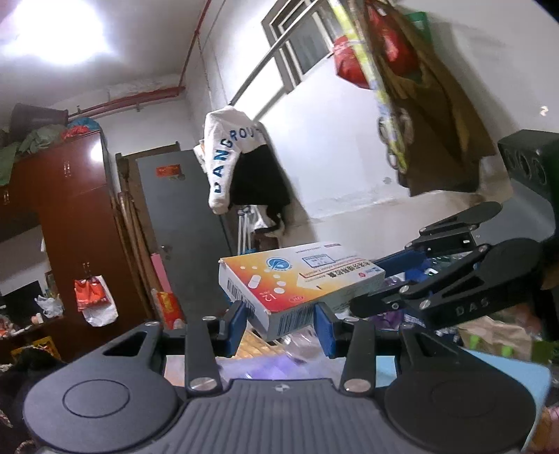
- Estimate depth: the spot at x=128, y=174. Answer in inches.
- Around 97 in.
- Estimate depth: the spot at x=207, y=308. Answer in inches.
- Around 105 in.
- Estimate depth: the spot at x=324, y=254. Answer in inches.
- Around 8 in.
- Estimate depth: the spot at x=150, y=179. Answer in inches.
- Around 95 in.
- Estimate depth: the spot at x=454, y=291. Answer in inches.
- Around 5 in.
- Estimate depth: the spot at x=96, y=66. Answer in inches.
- Around 68 in.
